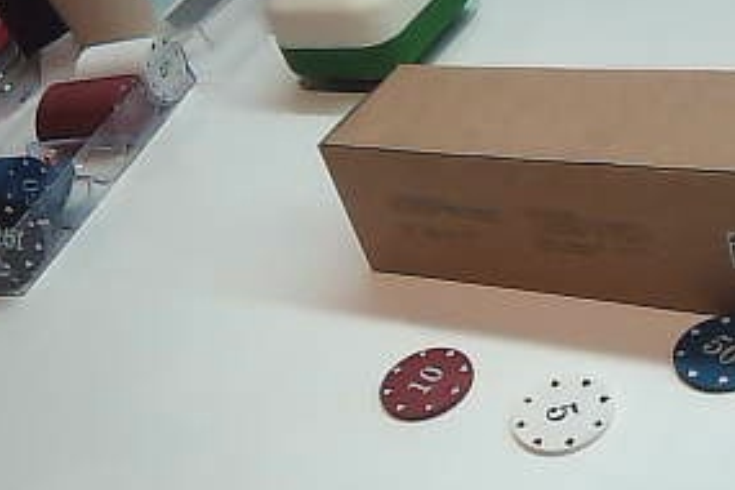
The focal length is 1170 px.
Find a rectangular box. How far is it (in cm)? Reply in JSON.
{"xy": [707, 199], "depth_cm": 41.0}
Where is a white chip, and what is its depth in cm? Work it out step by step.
Pixel: (560, 416)
Edge pixels: (524, 448), (603, 385)
Size in pixels = sqrt((603 - 524)**2 + (448 - 385)**2) = 101 px
True size ~ 3.8 cm
Depth = focal length * true size / size in pixels = 1170 * 3.8 / 101 = 44.0 cm
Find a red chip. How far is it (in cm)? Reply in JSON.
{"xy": [424, 385], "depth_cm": 46.2}
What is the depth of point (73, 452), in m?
0.49
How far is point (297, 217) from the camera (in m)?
0.58
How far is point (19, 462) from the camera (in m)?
0.50
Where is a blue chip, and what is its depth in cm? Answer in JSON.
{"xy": [725, 352], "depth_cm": 42.9}
